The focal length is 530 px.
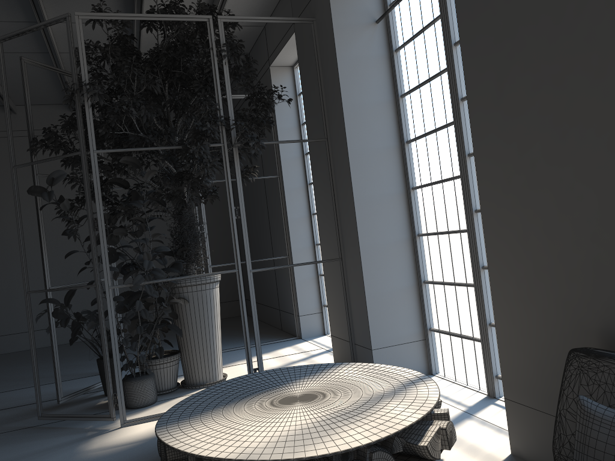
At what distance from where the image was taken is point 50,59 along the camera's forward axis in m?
7.61

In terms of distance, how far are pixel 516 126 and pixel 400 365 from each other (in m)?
2.66

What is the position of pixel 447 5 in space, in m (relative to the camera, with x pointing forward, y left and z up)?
(3.98, -1.04, 1.68)

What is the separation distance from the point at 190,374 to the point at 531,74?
4.16 metres

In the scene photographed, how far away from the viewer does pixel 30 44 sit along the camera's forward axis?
7.01 meters

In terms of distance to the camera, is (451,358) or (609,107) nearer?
(609,107)

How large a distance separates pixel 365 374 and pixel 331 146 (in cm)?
225

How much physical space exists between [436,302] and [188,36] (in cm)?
381

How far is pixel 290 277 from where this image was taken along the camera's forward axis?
7355mm

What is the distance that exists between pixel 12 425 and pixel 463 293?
4075mm

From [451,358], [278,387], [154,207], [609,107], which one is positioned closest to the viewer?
[609,107]

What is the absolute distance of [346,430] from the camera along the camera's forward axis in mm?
2651

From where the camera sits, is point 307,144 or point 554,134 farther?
point 307,144

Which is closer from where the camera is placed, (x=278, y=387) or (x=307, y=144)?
(x=278, y=387)

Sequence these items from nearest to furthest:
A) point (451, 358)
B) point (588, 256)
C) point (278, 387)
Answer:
point (588, 256), point (278, 387), point (451, 358)

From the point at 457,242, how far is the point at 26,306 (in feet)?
12.1

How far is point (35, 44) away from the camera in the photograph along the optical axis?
7035 millimetres

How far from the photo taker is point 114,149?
14.4 feet

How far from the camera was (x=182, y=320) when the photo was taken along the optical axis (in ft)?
17.3

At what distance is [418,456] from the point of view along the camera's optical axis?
2754 mm

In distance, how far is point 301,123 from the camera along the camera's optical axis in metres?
7.39

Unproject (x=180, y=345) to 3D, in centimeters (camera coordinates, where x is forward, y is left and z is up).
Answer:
(534, 127, -115)

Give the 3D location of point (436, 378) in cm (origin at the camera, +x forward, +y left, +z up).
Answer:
(463, -112, -129)
